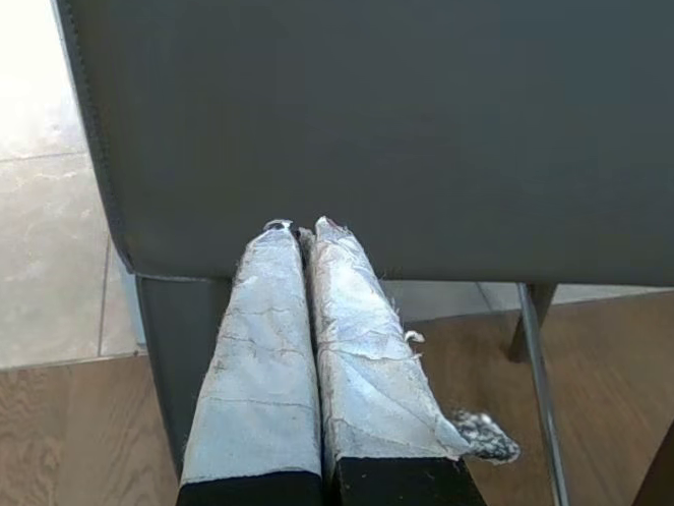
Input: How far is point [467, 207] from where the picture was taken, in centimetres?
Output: 29.5
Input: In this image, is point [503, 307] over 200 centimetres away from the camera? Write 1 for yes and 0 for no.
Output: 0
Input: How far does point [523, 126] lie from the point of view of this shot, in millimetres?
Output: 270
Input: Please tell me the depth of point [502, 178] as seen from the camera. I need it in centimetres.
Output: 28.6
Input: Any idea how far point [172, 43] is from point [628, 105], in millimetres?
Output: 171
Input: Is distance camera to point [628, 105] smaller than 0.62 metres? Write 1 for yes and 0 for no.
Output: 1
